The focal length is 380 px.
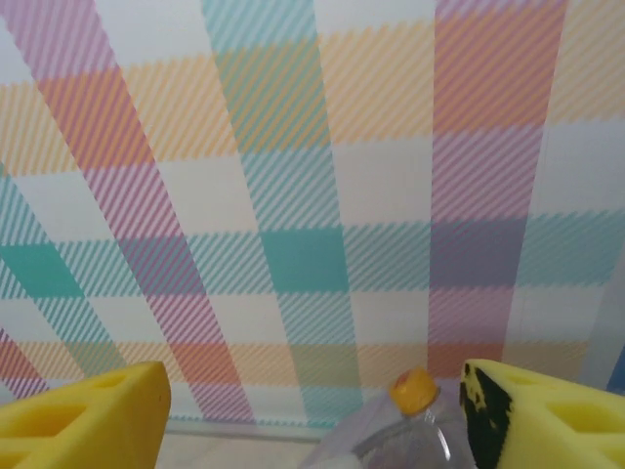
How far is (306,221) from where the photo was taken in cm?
39.1

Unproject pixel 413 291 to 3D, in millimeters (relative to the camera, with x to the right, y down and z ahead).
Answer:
(117, 62, 424)

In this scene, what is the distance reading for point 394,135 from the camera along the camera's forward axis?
0.330m

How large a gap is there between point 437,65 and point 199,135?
0.213 m

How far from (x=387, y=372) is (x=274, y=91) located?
0.377m

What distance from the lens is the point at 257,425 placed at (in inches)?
23.72

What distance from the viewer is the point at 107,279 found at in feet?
1.570

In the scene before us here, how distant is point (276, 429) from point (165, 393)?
1.845 feet

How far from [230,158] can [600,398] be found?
13.22 inches

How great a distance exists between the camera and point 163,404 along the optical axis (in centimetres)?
9.0

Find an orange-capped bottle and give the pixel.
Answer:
[413, 389]

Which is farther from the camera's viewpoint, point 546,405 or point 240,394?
point 240,394

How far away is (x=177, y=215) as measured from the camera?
16.09 inches

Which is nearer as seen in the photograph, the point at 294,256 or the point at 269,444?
the point at 294,256

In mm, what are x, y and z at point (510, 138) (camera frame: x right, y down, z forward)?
(169, -82, 319)

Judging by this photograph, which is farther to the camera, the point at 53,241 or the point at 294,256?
the point at 53,241

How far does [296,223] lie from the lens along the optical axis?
39.4 centimetres

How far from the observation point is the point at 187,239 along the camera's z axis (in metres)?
0.425
